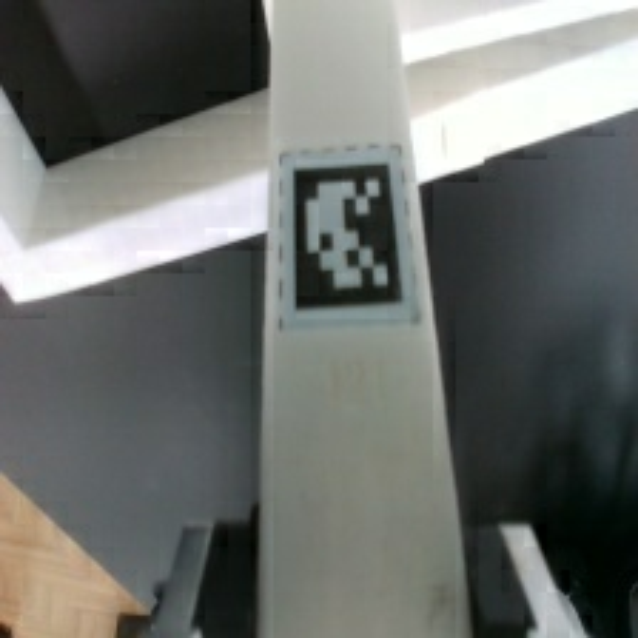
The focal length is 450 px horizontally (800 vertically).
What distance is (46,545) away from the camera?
2052mm

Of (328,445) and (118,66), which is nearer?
(328,445)

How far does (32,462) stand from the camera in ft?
1.187

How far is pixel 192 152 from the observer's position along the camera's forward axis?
200 mm

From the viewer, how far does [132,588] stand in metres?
0.507

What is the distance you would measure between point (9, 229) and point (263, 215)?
11.2 cm

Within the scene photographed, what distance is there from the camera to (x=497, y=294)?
277mm

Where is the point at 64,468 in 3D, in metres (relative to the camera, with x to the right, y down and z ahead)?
(-0.212, 0.071, 0.368)

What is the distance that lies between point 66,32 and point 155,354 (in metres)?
0.136

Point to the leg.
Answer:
(348, 343)

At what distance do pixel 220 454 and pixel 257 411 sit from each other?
0.167ft

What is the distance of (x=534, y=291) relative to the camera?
277mm

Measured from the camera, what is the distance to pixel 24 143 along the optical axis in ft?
0.687

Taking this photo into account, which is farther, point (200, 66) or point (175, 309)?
point (175, 309)

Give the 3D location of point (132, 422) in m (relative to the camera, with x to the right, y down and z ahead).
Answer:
(-0.143, 0.046, 0.338)

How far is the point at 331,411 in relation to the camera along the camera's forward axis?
3.07 inches

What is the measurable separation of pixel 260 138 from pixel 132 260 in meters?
0.069
